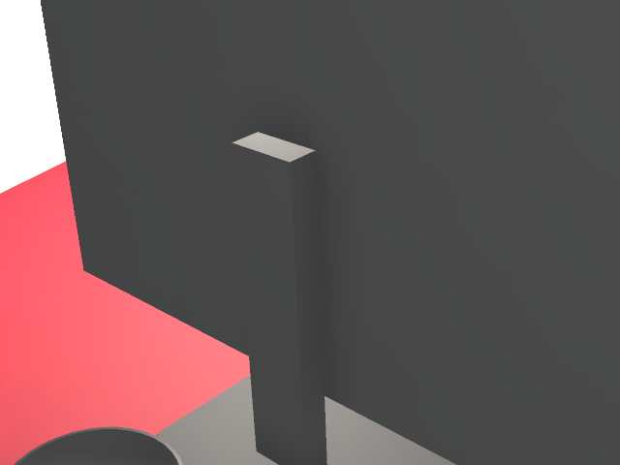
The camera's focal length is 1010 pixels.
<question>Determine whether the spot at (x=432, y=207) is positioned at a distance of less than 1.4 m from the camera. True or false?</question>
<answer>True.</answer>
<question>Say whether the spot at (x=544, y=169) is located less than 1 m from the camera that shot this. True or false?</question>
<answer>True.</answer>
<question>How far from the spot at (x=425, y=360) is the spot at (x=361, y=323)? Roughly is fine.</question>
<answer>About 0.06 m.</answer>
